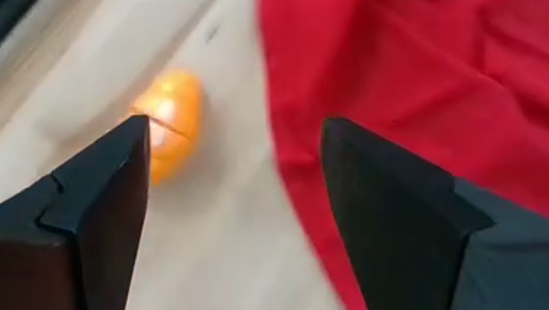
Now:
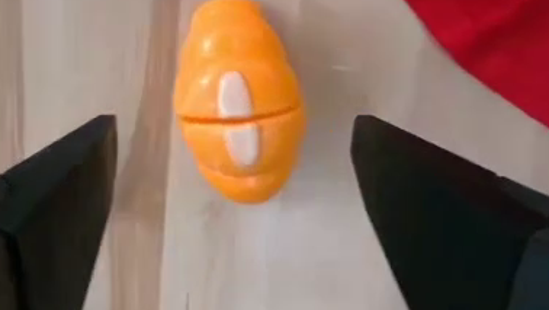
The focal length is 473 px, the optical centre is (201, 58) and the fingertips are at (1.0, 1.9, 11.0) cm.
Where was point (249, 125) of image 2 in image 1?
[165, 129]
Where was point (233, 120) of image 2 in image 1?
[159, 122]
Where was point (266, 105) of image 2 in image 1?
[179, 127]
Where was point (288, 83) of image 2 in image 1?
[194, 126]
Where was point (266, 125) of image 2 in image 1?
[173, 135]
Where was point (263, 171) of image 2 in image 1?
[159, 157]
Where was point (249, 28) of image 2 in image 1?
[191, 91]
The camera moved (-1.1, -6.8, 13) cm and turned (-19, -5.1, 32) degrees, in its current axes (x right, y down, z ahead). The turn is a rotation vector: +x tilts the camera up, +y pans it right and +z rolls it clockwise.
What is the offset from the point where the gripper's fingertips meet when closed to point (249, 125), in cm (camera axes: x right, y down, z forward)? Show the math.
In image 1: (165, 129)
Lens distortion: small
Without the rotation = (165, 129) rotated by (19, 5.1, -32) degrees = (205, -25)
Shift in y = -25 - 125 = -150 px
Pixels from centre = -25 - 58 = -83 px
Depth = (focal length * move down - pixels from centre * move ahead) / shift = (473 * (-6.8) - (-83) * 13) / (-150) = (-3216.4 - (-1079)) / (-150) = -2137.4 / (-150) = 14.2 cm
Right of the camera = (x - centre x) * depth / focal length = (249 - 201) * 14.2 / 473 = 1.4 cm
Down from the camera = (y - centre y) * depth / focal length = (125 - 58) * 14.2 / 473 = 2.0 cm
From the fingertips = (right, down, depth) - fingertips = (1.4, 2.0, 14.2) - (1.0, 1.9, 11.0) = (0.4, 0.1, 3.2) cm
Between the fingers? no
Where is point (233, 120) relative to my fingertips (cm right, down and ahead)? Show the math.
In image 1: (159, 122)
Lens distortion: small
Without the rotation = (159, 122) rotated by (19, 5.1, -32) degrees = (197, -27)
Shift in y = -27 - 120 = -147 px
Pixels from centre = -27 - 58 = -85 px
Depth = (focal length * move down - pixels from centre * move ahead) / shift = (473 * (-6.8) - (-85) * 13) / (-147) = (-3216.4 - (-1105)) / (-147) = -2111.4 / (-147) = 14.4 cm
Right of the camera = (x - centre x) * depth / focal length = (233 - 201) * 14.4 / 473 = 1.0 cm
Down from the camera = (y - centre y) * depth / focal length = (120 - 58) * 14.4 / 473 = 1.9 cm
From the fingertips = (right, down, depth) - fingertips = (1.0, 1.9, 14.4) - (1.0, 1.9, 11.0) = (0.0, 0.0, 3.4) cm
Between the fingers? no
